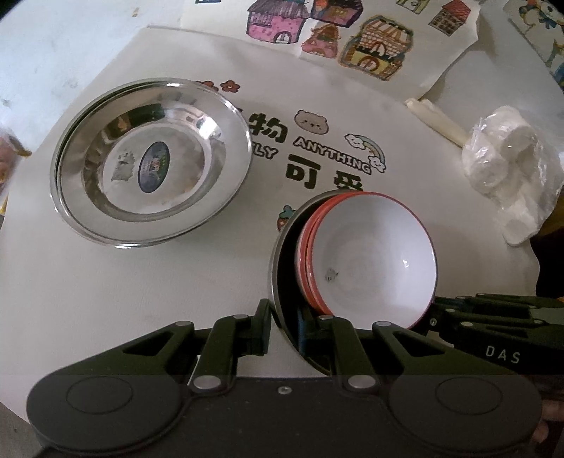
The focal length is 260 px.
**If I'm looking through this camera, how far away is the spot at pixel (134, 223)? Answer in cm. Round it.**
Roughly 16 centimeters.

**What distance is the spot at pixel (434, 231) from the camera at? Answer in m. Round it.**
Depth: 0.28 meters.

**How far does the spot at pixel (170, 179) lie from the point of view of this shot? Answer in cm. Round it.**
The spot at pixel (170, 179) sits about 19 centimeters away.

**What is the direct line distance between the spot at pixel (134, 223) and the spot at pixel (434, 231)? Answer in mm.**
Around 303 millimeters.

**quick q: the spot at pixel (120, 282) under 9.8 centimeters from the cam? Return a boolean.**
false

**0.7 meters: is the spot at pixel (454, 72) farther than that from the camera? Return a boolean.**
false

